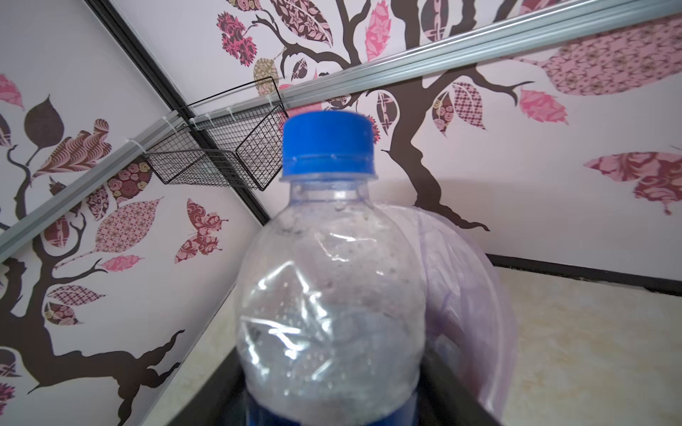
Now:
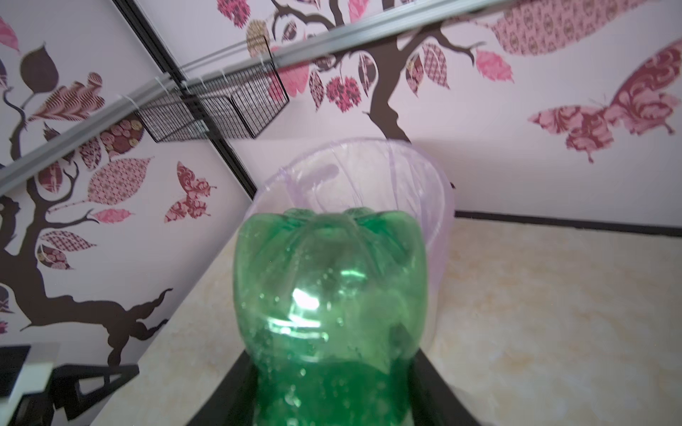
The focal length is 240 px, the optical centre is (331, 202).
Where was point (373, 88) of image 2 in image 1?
[393, 126]
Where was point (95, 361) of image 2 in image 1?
[105, 417]
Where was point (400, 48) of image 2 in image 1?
[425, 86]
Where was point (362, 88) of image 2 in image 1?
[381, 126]
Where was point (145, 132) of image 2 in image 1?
[153, 174]
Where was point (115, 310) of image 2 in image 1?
[126, 359]
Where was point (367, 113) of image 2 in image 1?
[386, 151]
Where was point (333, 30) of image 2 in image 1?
[347, 68]
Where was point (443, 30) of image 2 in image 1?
[480, 68]
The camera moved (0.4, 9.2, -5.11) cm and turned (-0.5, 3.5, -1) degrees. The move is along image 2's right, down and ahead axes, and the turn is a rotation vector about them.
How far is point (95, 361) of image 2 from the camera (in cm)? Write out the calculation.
Same point in image 1: (105, 417)
Lens distortion: small, but non-square pixels can throw off triangulation
Depth ≈ 58.7 cm
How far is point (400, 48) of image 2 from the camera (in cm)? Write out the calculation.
Same point in image 1: (425, 86)
Lens distortion: small, but non-square pixels can throw off triangulation
Depth ≈ 43.9 cm
